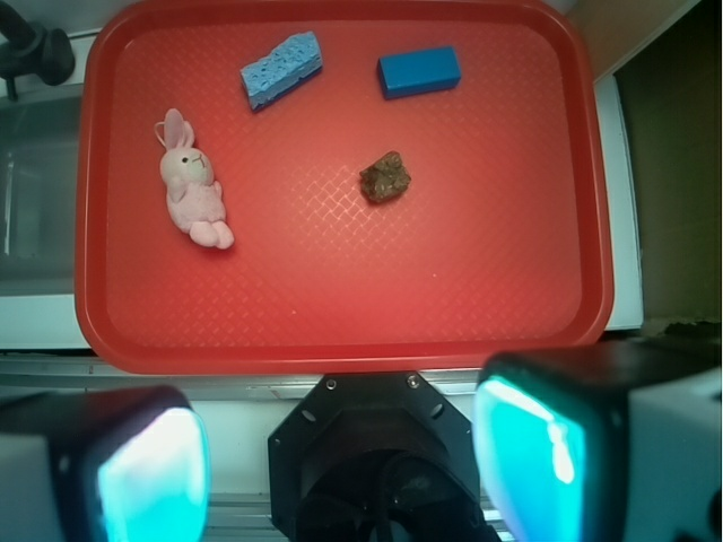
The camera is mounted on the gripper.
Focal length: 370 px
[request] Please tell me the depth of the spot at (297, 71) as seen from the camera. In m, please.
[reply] 0.286
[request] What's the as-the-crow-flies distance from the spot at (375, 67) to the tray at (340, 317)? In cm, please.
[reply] 20.5
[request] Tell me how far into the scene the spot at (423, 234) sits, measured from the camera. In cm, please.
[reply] 29.0
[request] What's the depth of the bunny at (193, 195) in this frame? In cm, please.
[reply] 26.5
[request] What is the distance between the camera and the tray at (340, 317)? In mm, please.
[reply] 285
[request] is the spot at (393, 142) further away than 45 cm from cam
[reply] no
